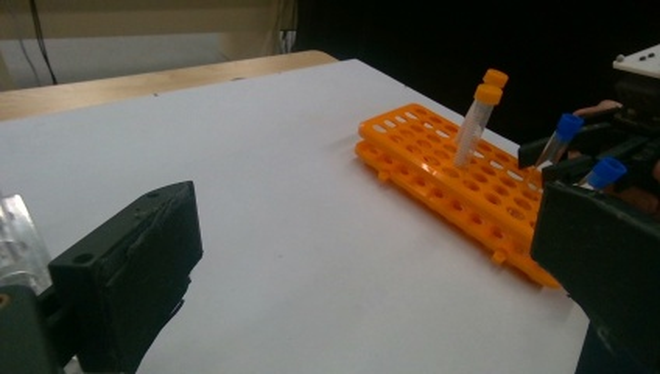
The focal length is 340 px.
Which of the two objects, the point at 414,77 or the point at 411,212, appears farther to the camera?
the point at 414,77

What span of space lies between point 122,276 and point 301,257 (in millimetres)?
221

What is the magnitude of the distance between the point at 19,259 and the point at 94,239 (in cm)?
13.4

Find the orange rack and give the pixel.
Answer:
(458, 183)

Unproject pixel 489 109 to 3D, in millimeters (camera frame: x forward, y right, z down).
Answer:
(300, 142, -69)

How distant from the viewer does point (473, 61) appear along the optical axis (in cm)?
108.5

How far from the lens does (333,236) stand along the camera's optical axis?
302 mm

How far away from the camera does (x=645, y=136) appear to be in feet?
0.97

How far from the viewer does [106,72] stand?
1.71 meters

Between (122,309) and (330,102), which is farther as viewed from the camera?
(330,102)

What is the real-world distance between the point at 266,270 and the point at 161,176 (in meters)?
0.14

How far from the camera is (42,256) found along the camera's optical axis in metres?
0.16

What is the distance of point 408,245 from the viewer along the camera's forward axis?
312 millimetres

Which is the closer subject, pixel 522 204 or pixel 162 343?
pixel 162 343

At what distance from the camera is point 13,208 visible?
0.17 m

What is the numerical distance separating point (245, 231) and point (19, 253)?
0.15 metres

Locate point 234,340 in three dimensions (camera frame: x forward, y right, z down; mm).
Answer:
(215, -61, 98)

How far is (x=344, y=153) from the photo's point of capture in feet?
1.34
